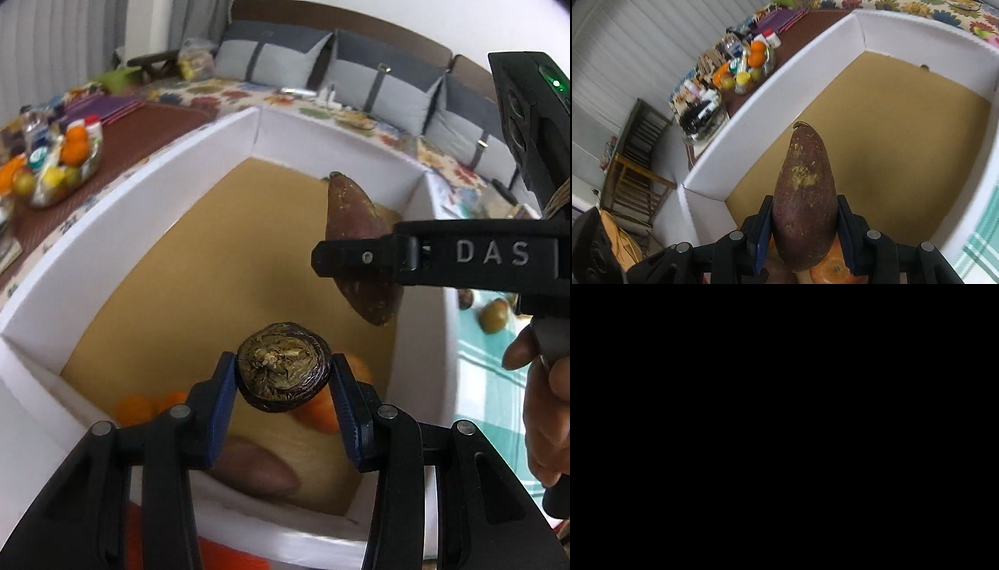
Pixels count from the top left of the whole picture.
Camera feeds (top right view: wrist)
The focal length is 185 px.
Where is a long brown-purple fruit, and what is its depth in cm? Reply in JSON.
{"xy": [805, 202], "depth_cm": 8.7}
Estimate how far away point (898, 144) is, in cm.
23.4
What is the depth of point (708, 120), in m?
0.560
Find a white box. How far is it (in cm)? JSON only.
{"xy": [771, 103], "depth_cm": 28.4}
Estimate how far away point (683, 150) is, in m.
1.719
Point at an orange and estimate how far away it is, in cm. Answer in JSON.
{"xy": [835, 273], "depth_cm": 15.2}
